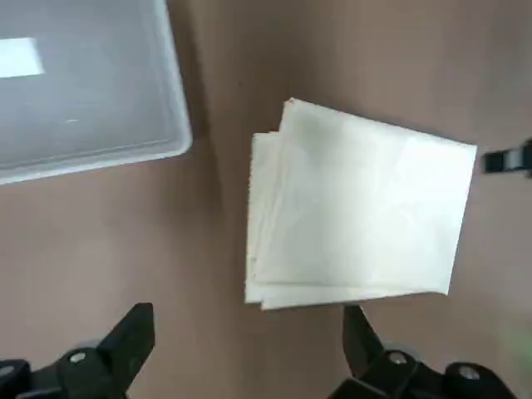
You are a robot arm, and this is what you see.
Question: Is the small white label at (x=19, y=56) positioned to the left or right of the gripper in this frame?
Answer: left

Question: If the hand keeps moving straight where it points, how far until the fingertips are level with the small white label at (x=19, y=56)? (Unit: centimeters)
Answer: approximately 20.1 cm

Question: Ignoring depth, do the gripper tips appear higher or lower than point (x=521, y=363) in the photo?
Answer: higher

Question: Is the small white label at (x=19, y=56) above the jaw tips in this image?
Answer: yes

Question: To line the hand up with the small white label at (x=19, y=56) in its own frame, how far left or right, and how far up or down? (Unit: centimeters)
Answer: left by 25.6 cm, then up by 18.2 cm

